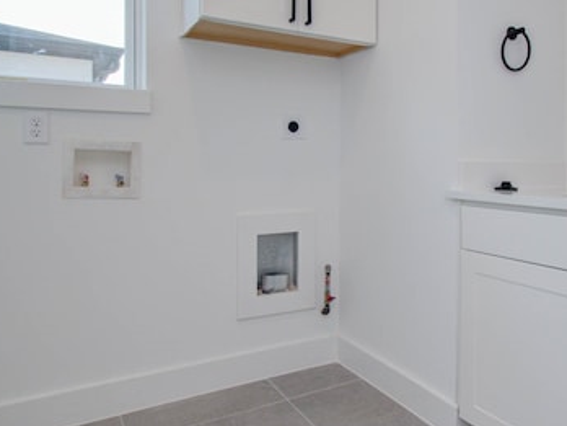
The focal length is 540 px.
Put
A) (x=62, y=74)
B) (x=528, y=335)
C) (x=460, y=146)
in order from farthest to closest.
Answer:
(x=62, y=74)
(x=460, y=146)
(x=528, y=335)

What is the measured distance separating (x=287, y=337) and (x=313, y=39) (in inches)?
52.6

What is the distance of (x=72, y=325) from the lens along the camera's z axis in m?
2.18

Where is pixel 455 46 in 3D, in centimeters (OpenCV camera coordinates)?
(60, -57, 184)

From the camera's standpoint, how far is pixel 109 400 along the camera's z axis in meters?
2.21

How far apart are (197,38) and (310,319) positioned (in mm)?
1338

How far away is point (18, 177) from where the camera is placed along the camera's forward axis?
2096 millimetres

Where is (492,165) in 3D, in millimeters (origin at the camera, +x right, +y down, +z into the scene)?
(766, -175, 1891)

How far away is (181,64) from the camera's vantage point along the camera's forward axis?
232 centimetres

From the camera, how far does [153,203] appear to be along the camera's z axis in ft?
7.52

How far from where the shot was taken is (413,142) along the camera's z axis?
6.82ft

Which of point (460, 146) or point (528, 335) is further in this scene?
point (460, 146)

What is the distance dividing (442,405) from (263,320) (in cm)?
94

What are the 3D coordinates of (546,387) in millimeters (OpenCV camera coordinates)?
(775, 513, 1452)

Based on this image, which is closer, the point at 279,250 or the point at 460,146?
the point at 460,146

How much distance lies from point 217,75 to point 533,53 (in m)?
1.29

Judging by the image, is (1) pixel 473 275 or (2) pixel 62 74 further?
(2) pixel 62 74

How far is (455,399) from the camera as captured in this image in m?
1.83

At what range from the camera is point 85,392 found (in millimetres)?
2171

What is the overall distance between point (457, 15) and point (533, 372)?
122 centimetres

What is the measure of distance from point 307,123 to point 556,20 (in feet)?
3.76

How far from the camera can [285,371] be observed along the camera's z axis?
8.29ft

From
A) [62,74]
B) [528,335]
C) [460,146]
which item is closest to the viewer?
[528,335]
